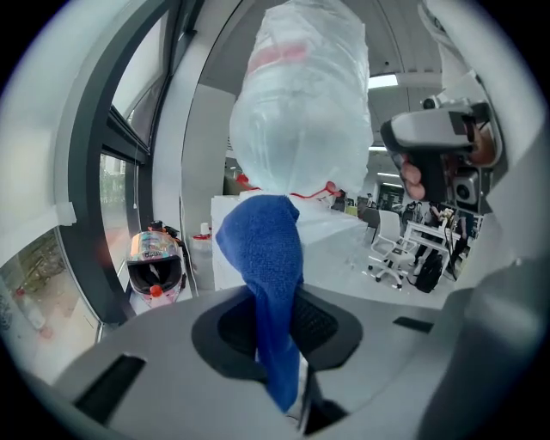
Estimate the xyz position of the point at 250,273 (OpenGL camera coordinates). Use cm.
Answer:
(-1.7, -3.7, -8.3)

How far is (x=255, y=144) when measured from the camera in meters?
0.17

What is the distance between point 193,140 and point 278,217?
4.301 feet

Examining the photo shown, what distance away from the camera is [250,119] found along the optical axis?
6.30 inches

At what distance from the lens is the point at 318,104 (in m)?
0.12

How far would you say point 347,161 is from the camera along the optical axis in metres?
0.17

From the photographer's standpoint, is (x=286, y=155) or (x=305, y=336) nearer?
(x=305, y=336)

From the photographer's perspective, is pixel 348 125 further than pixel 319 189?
No

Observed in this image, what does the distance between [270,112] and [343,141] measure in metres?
0.11

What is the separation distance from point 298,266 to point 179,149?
131.8cm

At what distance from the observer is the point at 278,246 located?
0.09 meters

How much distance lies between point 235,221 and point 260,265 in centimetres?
4.0

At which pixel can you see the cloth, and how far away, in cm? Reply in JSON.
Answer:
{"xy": [266, 257], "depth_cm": 8.5}

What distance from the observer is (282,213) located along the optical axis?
0.10m

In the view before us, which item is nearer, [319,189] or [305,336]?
[305,336]

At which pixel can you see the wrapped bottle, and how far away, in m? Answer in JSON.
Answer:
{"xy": [301, 103], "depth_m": 0.128}

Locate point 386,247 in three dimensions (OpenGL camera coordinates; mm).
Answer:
(1433, -371, -1353)

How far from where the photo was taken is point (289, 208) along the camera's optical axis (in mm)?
101

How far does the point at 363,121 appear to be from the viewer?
13.6 centimetres
